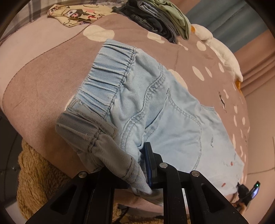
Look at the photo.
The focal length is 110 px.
the surface at column 98, row 128 observed depth (millimeters) = 79
the surface at column 207, row 125 depth (millimeters) = 199
the surface at column 120, row 174 distance to camera (millimeters) = 66
depth reading for the surface at column 179, row 113 (millimeters) = 158
Distance (the surface at column 126, row 30, the surface at column 201, row 44) (millimeters) = 488
nearer the camera, the surface at column 201, row 44 or the surface at column 198, row 81 = surface at column 198, row 81
distance camera to the surface at column 126, row 30 (millimeters) = 202
